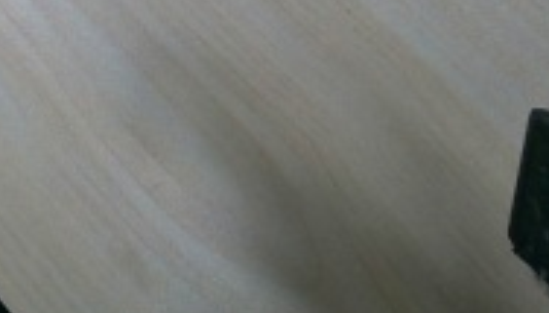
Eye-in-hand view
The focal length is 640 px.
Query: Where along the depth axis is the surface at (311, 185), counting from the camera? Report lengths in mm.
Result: Depth: 138 mm.
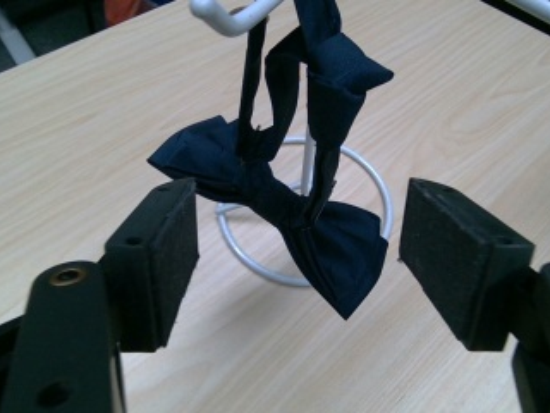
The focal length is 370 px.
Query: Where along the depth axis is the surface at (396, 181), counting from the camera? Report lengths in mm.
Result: Depth: 318 mm.
